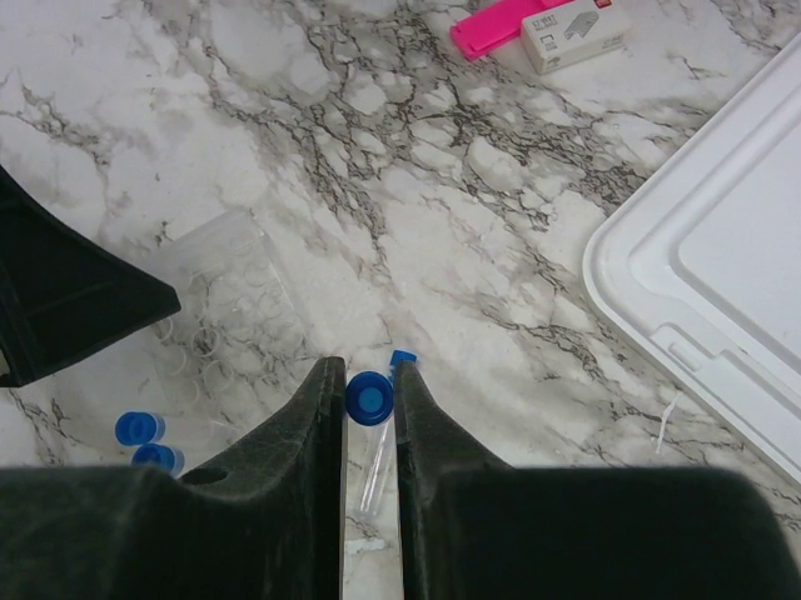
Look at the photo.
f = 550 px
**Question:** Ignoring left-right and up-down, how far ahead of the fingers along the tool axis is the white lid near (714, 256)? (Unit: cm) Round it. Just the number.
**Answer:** 10

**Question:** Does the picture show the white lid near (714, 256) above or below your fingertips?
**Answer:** above

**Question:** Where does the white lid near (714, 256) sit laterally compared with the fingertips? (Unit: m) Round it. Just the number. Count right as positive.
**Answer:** +0.16

